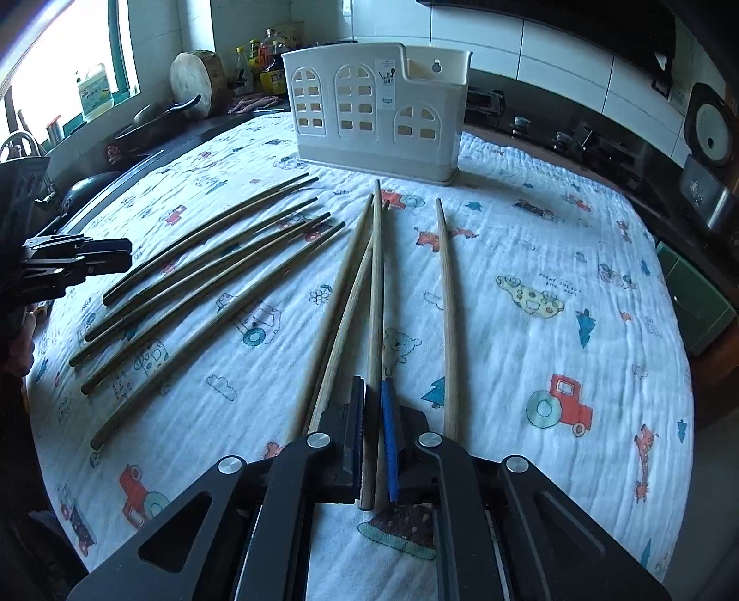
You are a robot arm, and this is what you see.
Looking at the surface at column 416, row 534 and the surface at column 472, row 170, the one further back is the surface at column 472, row 170.
The surface at column 339, row 457 lies at roughly 7.3 cm from the camera.
Comparing the surface at column 280, row 189 with the surface at column 336, row 487, the nearer to the camera is the surface at column 336, row 487.
The distance from the surface at column 472, row 170 to the surface at column 416, row 534 is 33.6 cm.
Of the two, the surface at column 223, row 505 and the surface at column 157, row 262, the farther is the surface at column 157, row 262.
